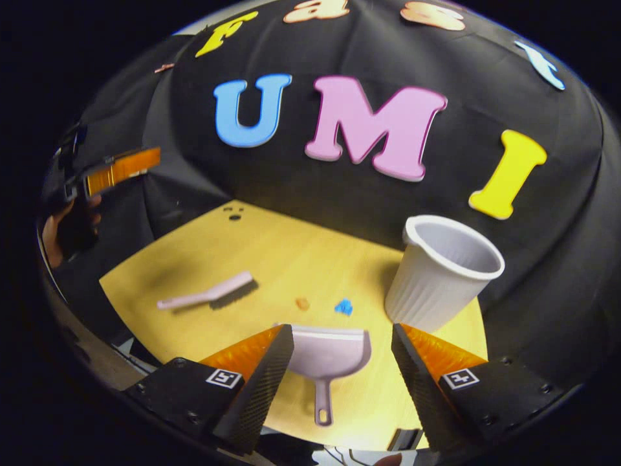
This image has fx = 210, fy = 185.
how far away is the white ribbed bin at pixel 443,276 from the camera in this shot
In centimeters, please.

~30 cm

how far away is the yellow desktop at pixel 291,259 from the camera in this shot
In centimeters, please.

~64 cm

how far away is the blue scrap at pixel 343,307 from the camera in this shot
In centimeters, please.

~47 cm

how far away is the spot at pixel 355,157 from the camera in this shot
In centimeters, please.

~56 cm

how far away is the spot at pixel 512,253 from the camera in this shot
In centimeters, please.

~43 cm

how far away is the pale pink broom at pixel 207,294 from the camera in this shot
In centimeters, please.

~42 cm

